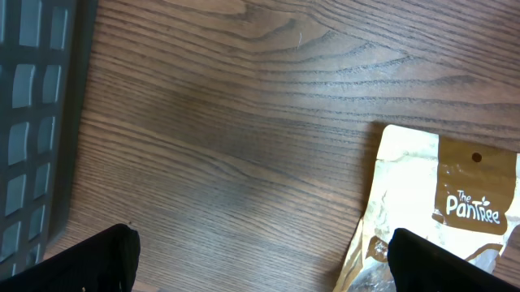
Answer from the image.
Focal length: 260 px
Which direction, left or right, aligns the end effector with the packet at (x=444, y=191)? right
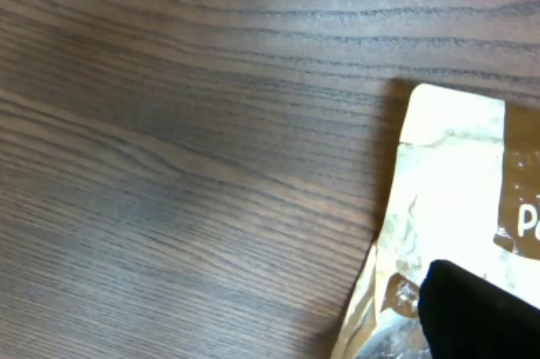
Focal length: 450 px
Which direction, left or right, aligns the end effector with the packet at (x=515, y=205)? right
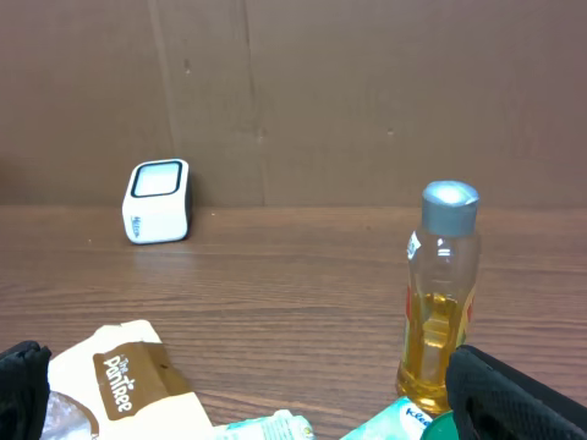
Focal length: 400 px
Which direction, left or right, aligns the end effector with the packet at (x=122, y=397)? left
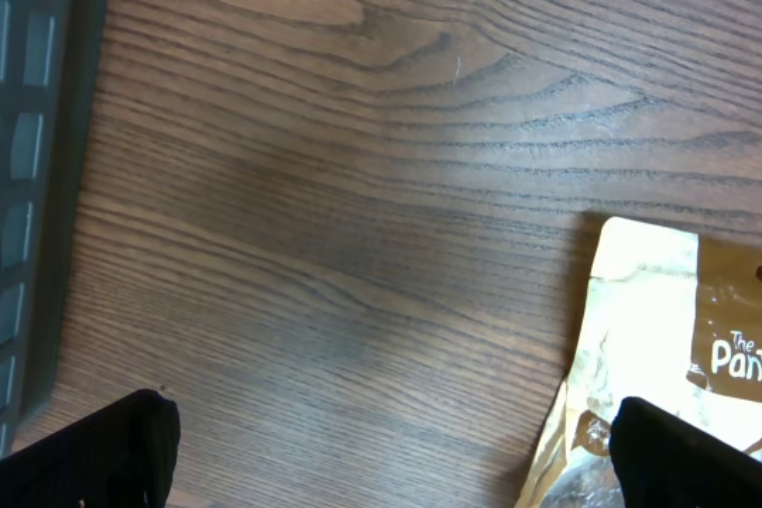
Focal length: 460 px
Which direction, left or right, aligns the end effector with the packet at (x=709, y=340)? right
